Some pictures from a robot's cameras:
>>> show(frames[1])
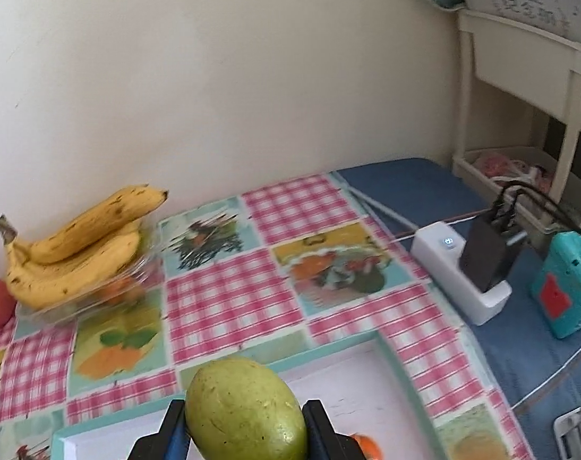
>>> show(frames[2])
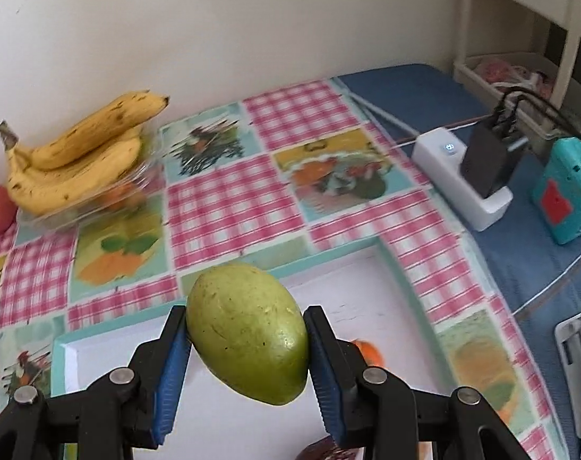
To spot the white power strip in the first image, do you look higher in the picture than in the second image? no
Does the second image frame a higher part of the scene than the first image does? no
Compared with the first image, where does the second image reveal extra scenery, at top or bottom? bottom
